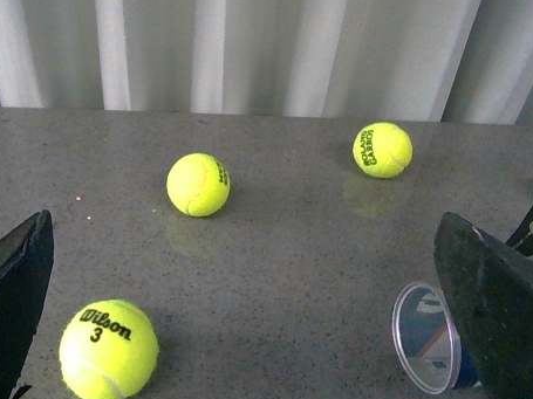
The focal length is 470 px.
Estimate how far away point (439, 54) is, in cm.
66.6
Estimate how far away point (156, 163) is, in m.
0.596
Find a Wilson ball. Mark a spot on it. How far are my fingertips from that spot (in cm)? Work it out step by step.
Where the fingertips would meet: at (238, 231), depth ≈ 10.2 cm
Wilson ball: at (109, 351), depth ≈ 31.0 cm
Ahead = object depth − fingertip depth = 31.0 − 10.2 = 20.8 cm
Right of the fingertips ≈ -6.8 cm
Down from the fingertips ≈ 12.4 cm
Total distance = √(ahead² + right² + down²) = √(20.8² + (-6.8)² + 12.4²) = 25.2 cm
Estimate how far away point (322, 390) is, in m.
0.353
